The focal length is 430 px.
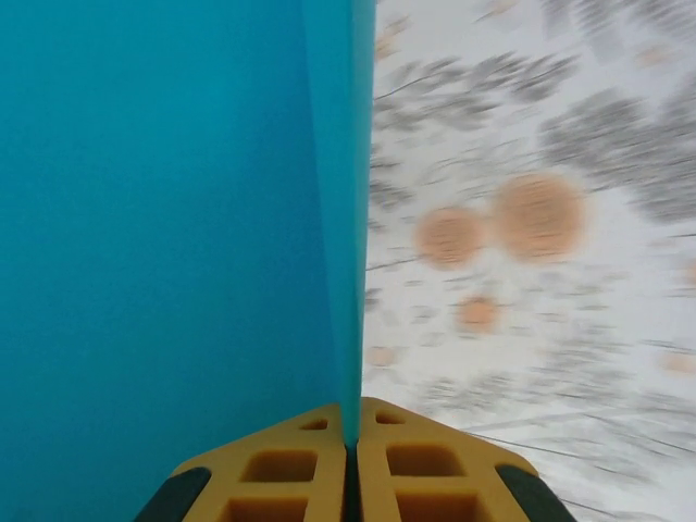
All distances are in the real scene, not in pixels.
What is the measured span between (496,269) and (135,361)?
154 millimetres

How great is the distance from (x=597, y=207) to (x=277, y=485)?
19.6cm

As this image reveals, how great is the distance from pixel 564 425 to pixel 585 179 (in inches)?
4.48

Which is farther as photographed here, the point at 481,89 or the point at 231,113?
the point at 481,89

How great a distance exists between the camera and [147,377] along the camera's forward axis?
130mm

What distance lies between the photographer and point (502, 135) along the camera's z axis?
0.203 m

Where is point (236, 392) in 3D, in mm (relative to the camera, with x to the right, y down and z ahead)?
(-31, 38, 126)

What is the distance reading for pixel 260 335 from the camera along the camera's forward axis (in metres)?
0.125

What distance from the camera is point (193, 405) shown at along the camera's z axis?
0.419ft

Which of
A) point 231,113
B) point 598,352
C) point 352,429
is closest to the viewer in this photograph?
point 352,429

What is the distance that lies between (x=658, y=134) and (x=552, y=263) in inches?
3.08

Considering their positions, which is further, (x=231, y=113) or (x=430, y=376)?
(x=430, y=376)

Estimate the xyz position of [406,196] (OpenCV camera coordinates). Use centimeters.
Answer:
(3.0, -3.1, 20.5)

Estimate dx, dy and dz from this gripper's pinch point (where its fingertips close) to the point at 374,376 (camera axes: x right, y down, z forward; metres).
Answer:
(0.013, 0.019, 0.107)

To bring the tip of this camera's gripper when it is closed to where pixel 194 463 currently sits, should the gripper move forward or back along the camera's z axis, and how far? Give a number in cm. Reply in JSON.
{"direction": "back", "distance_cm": 2.8}

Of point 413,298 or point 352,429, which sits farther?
point 413,298

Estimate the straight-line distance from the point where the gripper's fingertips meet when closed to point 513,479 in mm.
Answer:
41

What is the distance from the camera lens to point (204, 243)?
0.417ft

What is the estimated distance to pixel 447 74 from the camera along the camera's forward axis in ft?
0.678

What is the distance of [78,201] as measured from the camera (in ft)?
0.432

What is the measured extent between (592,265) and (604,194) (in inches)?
1.34

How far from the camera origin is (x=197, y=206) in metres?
0.128

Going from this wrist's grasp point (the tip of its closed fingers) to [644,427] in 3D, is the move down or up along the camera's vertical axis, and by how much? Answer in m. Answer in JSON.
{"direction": "down", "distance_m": 0.040}

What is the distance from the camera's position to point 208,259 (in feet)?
0.417

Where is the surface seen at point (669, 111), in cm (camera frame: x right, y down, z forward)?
(15.2, -7.0, 19.8)

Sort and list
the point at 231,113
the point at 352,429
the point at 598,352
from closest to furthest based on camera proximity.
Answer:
1. the point at 352,429
2. the point at 231,113
3. the point at 598,352

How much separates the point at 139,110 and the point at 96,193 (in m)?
0.029
